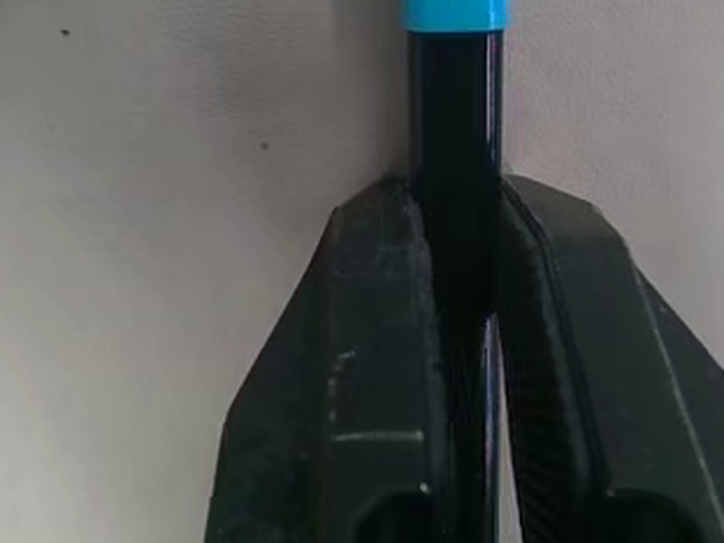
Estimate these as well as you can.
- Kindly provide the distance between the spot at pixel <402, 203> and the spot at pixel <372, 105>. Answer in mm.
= 14
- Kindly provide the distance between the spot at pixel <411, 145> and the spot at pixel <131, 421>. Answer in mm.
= 47
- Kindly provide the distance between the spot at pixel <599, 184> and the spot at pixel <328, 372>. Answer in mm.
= 50
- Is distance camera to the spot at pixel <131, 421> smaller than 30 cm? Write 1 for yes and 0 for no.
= 1
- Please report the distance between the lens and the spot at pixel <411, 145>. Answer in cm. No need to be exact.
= 9
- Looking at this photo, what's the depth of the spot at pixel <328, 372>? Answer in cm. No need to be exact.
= 7
